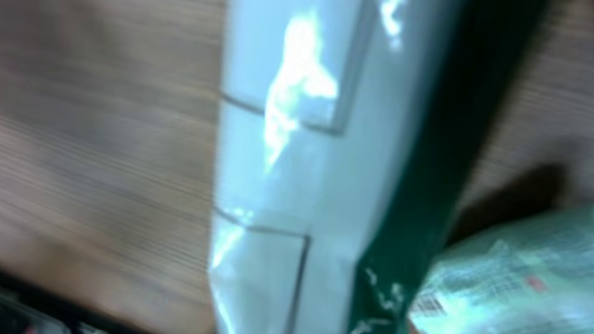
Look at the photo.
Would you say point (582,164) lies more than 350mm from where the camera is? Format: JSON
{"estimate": false}

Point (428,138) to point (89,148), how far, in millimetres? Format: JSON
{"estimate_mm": 233}

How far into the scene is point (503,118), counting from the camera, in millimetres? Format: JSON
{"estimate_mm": 146}

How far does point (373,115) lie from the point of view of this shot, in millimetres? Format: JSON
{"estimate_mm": 160}

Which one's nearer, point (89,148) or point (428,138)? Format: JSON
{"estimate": "point (428,138)"}

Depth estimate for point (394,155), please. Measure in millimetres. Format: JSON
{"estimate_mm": 167}

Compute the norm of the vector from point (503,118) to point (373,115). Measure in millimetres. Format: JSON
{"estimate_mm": 57}

